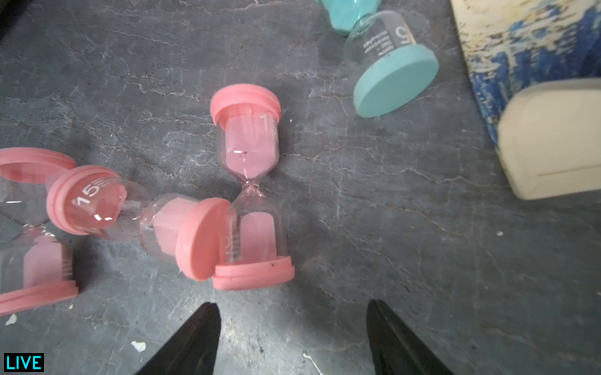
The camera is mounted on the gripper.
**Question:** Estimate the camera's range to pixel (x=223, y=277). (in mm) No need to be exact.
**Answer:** Estimated at 102 mm.

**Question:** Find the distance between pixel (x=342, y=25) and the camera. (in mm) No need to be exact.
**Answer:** It's 144 mm away.

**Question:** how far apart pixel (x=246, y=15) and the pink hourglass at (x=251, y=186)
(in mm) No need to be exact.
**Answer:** Looks like 143 mm.

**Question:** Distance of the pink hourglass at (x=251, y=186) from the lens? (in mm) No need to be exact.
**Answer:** Maybe 126 mm.

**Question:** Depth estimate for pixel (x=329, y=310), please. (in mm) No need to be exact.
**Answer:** Roughly 128 mm.

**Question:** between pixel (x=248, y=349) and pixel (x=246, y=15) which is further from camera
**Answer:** Pixel (x=246, y=15) is deeper.

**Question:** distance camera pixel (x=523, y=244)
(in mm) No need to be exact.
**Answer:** 120 mm or so.

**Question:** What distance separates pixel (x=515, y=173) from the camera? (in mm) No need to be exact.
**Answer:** Its depth is about 122 mm.

